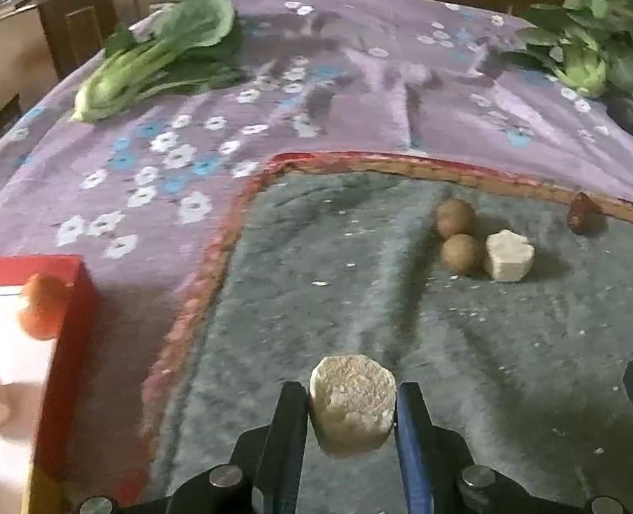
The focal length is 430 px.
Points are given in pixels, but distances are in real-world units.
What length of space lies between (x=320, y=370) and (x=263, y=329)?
0.295 ft

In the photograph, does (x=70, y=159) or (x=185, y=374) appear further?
(x=70, y=159)

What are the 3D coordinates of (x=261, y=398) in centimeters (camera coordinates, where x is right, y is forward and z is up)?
(-2.5, 18.0, -6.1)

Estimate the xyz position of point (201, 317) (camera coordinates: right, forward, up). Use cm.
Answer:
(-5.7, 20.6, -2.9)

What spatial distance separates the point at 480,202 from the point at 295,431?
0.698 ft

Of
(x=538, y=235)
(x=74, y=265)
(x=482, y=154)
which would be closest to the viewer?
(x=74, y=265)

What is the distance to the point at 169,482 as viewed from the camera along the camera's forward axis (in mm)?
153

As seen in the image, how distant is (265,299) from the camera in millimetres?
214

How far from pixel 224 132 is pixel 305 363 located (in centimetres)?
21.1

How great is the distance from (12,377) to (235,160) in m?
0.20

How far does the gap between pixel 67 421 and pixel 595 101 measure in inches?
21.75

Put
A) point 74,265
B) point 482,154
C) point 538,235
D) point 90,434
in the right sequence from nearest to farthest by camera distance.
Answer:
point 90,434 → point 74,265 → point 538,235 → point 482,154

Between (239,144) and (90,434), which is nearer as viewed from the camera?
(90,434)

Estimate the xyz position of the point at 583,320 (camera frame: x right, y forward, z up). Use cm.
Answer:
(15.0, 20.5, -3.3)

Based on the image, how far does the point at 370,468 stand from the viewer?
15.7 centimetres

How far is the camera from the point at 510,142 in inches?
12.19

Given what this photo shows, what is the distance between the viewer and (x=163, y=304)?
21.8 cm

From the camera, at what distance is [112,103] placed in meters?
0.35

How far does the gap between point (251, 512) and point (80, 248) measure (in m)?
0.23

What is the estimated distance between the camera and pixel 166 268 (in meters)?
0.24

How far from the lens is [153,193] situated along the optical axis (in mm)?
279

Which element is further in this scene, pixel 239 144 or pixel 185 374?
pixel 239 144

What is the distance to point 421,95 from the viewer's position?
361 millimetres
